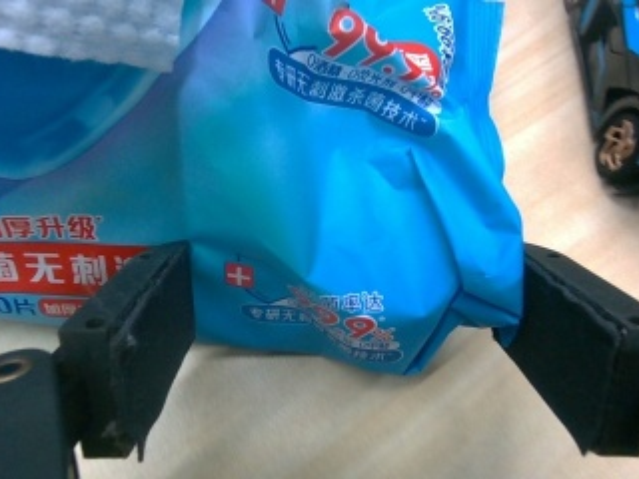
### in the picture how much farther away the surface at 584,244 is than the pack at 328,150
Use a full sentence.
Measured from the camera, the surface at 584,244 sits behind the pack at 328,150 by 68 mm.

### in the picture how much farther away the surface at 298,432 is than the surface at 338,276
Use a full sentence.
Measured from the camera, the surface at 298,432 sits behind the surface at 338,276 by 33 mm.

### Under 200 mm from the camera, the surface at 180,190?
yes

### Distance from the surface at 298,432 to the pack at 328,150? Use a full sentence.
The actual distance between the pack at 328,150 and the surface at 298,432 is close to 75 mm.

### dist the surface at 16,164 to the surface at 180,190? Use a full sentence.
The Euclidean distance from the surface at 16,164 to the surface at 180,190 measures 32 mm.

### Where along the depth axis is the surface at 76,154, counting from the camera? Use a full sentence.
In camera coordinates, the surface at 76,154 has a depth of 80 mm.

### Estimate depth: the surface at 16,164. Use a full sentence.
The z-distance from the camera to the surface at 16,164 is 80 mm.

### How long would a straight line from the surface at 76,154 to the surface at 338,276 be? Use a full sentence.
The real-world distance between the surface at 76,154 and the surface at 338,276 is approximately 55 mm.

